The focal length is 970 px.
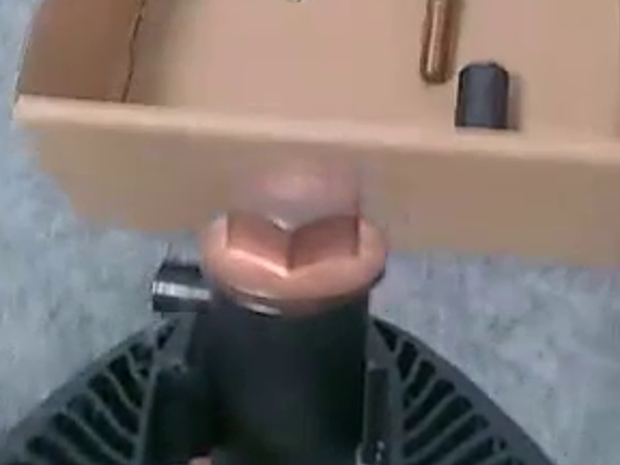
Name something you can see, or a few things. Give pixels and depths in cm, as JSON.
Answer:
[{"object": "copper bolt", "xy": [293, 261], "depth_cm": 10.0}, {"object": "cardboard box", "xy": [468, 192], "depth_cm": 28.0}, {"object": "black sleeve", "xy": [280, 414], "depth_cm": 10.9}]

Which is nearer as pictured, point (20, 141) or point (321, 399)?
point (321, 399)

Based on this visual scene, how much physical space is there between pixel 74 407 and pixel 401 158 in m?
0.176

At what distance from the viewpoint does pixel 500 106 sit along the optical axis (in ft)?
1.076

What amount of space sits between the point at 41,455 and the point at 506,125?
0.257m

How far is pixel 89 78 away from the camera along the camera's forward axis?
34.1 cm

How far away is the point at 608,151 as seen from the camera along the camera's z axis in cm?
25.2

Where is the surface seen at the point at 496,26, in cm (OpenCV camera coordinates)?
(7.0, -7.7, 35.9)

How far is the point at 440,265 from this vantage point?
31.9 centimetres

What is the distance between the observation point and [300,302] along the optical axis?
3.96 inches

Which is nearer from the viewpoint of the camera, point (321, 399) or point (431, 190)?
point (321, 399)

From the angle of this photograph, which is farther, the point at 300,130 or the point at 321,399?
the point at 300,130

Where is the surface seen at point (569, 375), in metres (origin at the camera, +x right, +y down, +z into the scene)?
(0.079, 0.044, 0.297)

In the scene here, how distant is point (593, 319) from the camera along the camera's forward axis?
0.304 metres

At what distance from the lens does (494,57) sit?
353mm

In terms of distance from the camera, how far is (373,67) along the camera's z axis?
35.7 centimetres

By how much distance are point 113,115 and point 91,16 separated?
0.245 feet

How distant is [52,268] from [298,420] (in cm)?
24.3
